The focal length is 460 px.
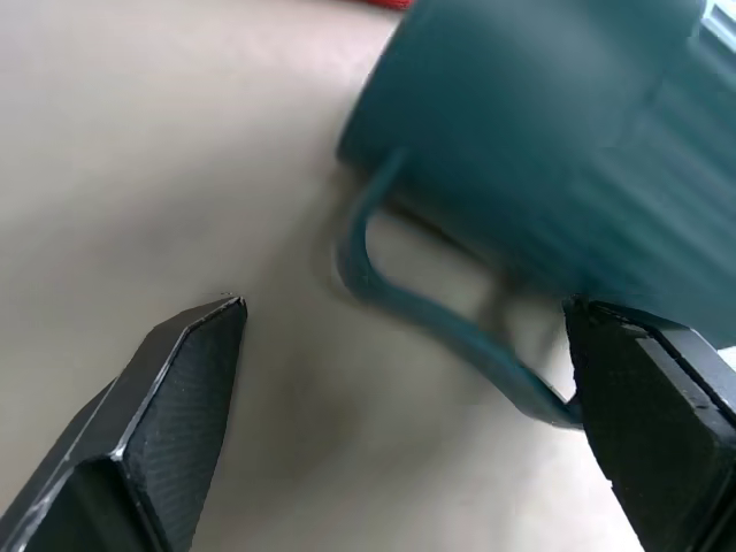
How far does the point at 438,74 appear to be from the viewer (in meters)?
0.084

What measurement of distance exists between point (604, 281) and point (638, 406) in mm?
30

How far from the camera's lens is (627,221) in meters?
0.086

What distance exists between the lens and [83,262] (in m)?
0.096

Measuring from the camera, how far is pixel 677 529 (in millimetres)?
63

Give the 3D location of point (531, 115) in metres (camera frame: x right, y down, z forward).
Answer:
(0.032, -0.030, 0.083)

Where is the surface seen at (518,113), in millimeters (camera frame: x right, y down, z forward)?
(29, -30, 83)

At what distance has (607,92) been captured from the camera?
82 millimetres

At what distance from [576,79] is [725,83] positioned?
0.026 metres

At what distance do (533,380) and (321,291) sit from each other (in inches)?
1.98

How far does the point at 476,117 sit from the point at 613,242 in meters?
0.036

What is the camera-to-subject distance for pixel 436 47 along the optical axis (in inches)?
3.27

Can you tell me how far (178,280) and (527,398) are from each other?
0.079m

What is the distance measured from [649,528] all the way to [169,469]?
7.3 centimetres

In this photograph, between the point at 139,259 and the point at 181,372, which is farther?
the point at 139,259

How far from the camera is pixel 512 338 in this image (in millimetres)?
104

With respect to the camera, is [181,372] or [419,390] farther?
[419,390]

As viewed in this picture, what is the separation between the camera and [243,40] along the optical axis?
139 millimetres

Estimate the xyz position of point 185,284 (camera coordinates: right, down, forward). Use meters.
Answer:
(-0.039, 0.002, 0.100)

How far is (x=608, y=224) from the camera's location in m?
0.086
